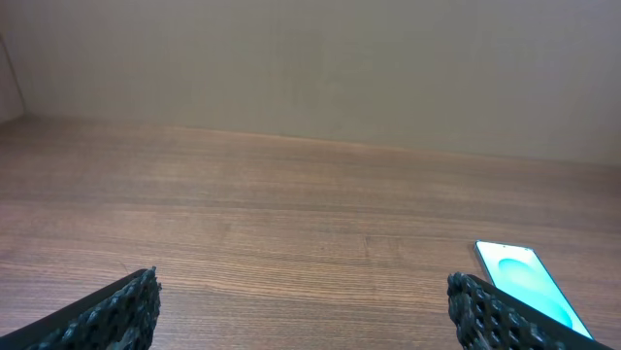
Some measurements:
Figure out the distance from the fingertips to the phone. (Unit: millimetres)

344mm

